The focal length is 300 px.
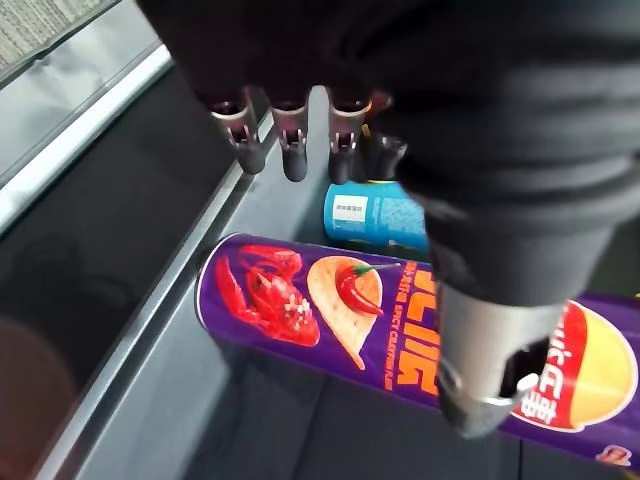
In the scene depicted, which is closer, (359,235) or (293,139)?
(293,139)

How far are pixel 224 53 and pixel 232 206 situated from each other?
0.453ft

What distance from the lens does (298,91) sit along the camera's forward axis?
95 millimetres

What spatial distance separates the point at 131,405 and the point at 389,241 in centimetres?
22.8

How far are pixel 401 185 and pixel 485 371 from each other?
5.1 cm

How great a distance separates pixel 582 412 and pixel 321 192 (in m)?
0.25

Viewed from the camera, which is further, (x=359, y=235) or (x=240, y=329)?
(x=359, y=235)

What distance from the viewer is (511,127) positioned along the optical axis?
1.83 inches

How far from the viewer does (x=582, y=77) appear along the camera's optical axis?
0.04m

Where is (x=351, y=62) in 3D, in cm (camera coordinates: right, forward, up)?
(0.5, 6.4, 3.9)

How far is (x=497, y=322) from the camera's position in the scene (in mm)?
67

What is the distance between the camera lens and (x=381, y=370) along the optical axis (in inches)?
5.54

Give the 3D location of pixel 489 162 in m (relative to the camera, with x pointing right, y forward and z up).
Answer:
(0.027, 0.051, 0.014)

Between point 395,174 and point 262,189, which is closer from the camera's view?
point 395,174

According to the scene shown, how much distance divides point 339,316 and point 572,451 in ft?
0.35

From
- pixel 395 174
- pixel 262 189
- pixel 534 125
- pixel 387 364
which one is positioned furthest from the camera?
pixel 262 189

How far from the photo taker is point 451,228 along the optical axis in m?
0.06

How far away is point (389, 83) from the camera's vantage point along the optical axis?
59 millimetres

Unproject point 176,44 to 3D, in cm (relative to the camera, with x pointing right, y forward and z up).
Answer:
(-3.8, 7.6, 5.1)

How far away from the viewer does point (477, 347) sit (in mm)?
73

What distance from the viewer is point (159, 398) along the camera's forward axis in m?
0.17

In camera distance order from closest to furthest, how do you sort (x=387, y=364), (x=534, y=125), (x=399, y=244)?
(x=534, y=125)
(x=387, y=364)
(x=399, y=244)
